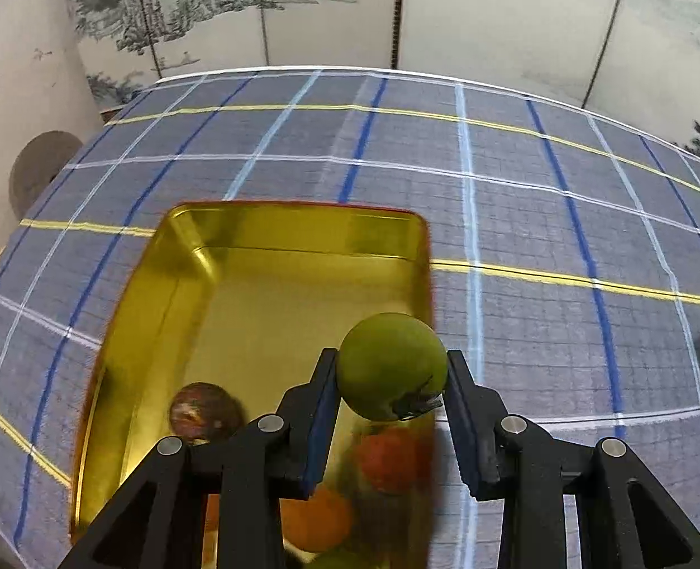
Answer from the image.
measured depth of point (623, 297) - 0.209m
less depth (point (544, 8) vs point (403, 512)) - point (403, 512)
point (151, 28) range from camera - 0.837m
